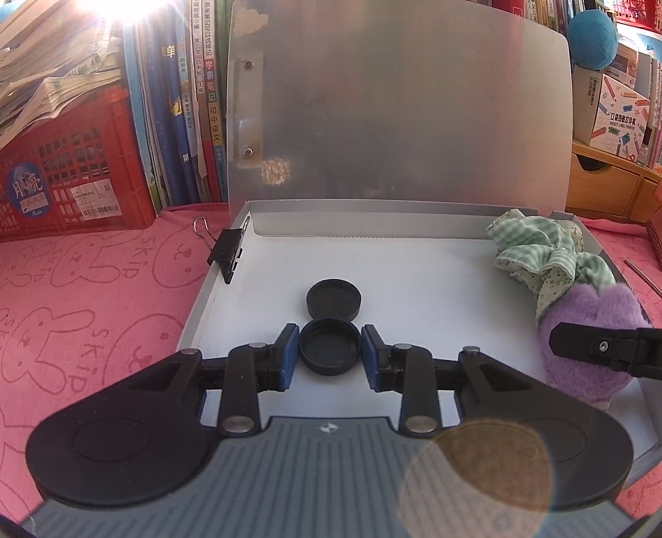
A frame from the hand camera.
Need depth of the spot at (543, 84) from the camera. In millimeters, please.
203
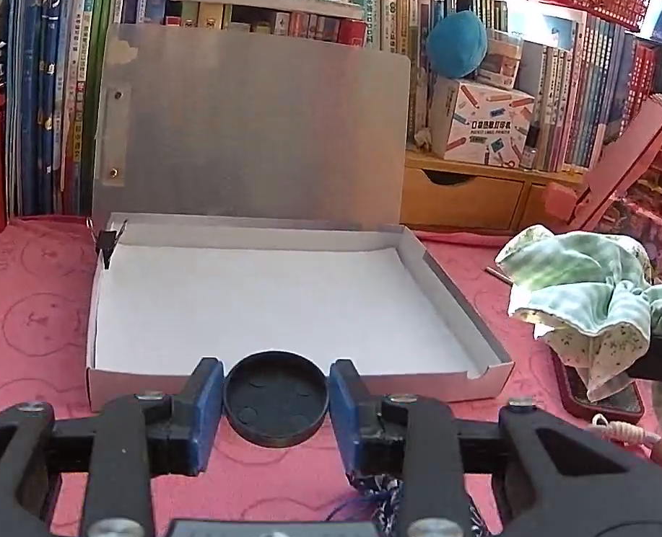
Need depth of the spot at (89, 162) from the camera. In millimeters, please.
504
